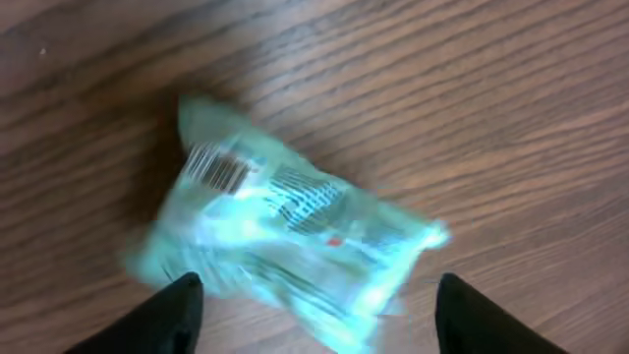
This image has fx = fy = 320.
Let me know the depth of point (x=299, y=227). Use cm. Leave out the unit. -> 13
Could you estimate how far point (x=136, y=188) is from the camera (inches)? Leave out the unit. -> 6
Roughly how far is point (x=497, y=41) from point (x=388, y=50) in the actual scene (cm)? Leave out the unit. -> 6
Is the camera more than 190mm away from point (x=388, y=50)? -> Nope.
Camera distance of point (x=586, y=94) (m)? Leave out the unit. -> 0.19
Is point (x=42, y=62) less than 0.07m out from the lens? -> Nope.
